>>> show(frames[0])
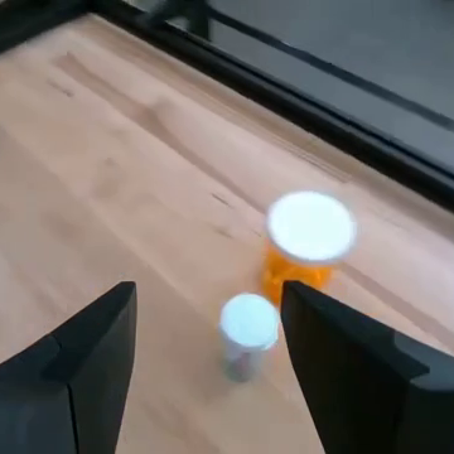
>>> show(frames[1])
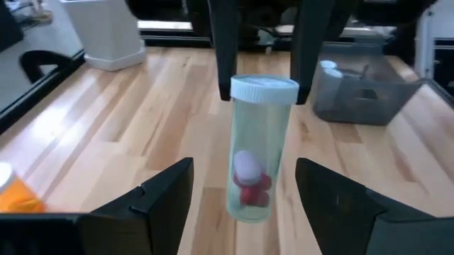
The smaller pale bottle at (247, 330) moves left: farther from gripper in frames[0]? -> nope
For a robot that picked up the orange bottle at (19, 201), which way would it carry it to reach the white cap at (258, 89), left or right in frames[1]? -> right
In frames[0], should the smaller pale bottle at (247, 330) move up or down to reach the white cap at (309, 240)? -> up
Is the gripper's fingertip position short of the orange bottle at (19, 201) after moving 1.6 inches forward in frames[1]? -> yep
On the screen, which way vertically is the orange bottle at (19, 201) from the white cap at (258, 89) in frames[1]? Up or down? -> down
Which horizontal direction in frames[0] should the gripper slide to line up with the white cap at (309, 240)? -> right
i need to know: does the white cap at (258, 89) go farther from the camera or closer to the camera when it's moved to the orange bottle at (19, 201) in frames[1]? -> farther
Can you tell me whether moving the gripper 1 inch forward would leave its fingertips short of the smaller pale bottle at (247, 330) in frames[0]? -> yep
